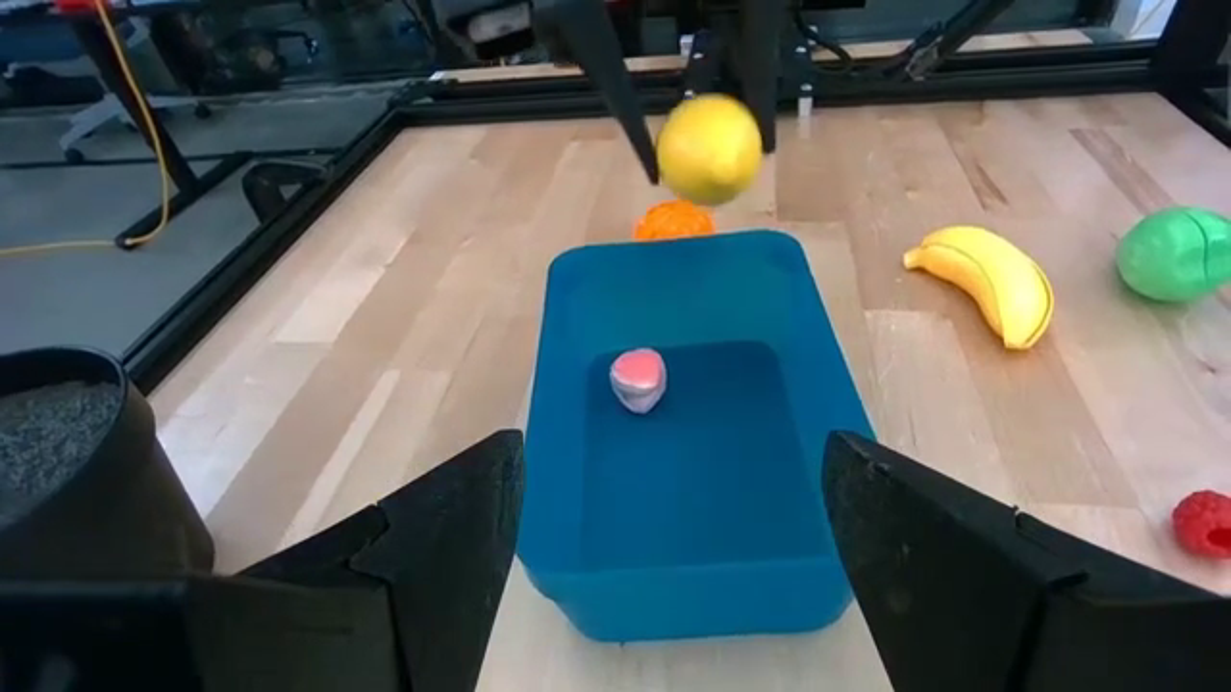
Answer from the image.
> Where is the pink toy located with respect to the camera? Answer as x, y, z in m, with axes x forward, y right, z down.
0.312, 0.009, 0.007
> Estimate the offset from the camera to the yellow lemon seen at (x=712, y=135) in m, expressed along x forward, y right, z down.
0.235, 0.035, -0.083
